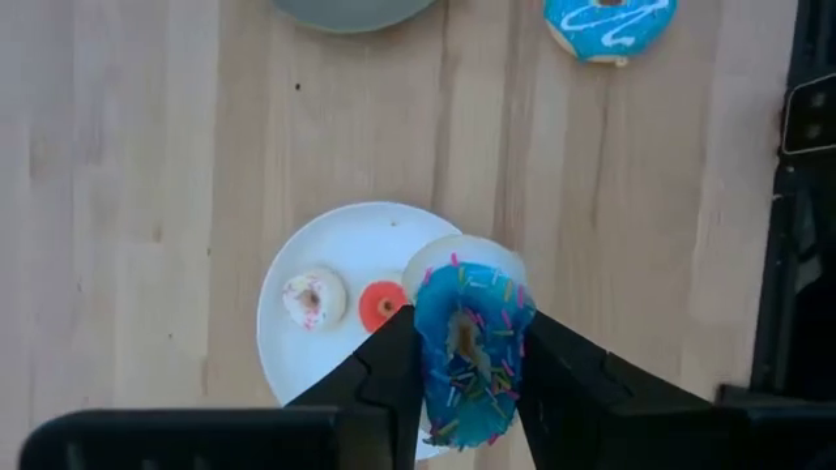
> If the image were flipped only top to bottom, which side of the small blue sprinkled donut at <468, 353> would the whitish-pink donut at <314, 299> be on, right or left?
Left.
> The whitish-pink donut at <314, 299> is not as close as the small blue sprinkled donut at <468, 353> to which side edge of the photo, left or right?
Right.
